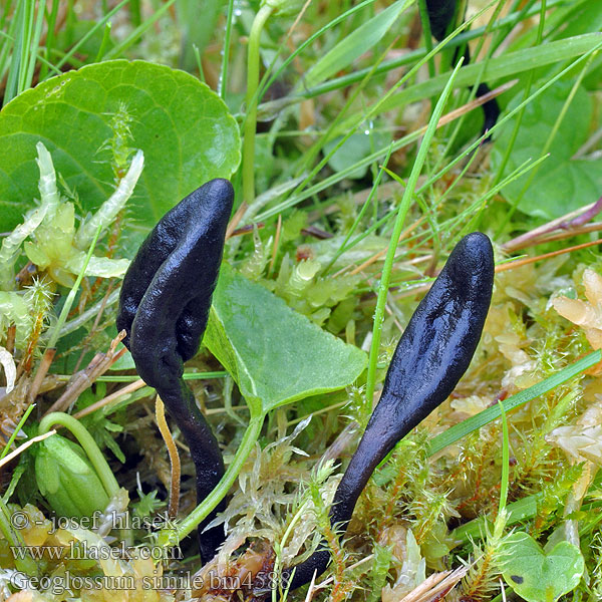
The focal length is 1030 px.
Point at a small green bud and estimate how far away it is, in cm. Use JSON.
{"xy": [68, 479], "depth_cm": 13.8}
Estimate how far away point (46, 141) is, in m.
0.156
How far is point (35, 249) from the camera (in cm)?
14.9
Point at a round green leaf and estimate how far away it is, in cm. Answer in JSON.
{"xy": [274, 346], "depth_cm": 14.7}
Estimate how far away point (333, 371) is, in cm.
14.4
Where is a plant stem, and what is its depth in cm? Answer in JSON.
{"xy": [396, 237], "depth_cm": 12.8}
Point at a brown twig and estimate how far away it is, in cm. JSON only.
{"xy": [172, 458], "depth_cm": 13.9}
